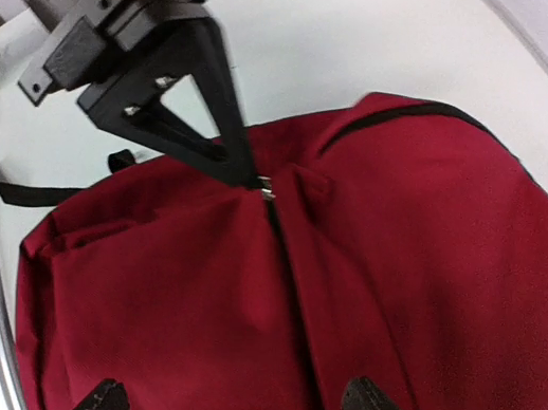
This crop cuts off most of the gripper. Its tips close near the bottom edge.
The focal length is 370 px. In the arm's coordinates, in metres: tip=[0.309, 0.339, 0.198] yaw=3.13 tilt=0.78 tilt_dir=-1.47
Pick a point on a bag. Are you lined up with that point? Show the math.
Bag: at (409, 262)
Spot straight below the gripper: (261, 368)
Error right in the picture: about 0.091 m
Error up in the picture: about 0.053 m
Picture right, in the arm's axes = (cos(yaw), sin(yaw)) = (cos(3.13), sin(3.13)) = (-1.000, 0.012)
Picture up, in the arm's axes = (-sin(yaw), cos(yaw)) = (-0.012, -1.000)
Move = error right * picture right + error up * picture up = 0.091 * (-1.000, 0.012) + 0.053 * (-0.012, -1.000) = (-0.092, -0.052) m
Goal = tip + move = (0.309, 0.339) + (-0.092, -0.052) = (0.217, 0.287) m
Length of the move = sqrt((-0.092)^2 + (-0.052)^2) = 0.106 m
Lined up (within 0.02 m)? 0.106 >= 0.02, so no
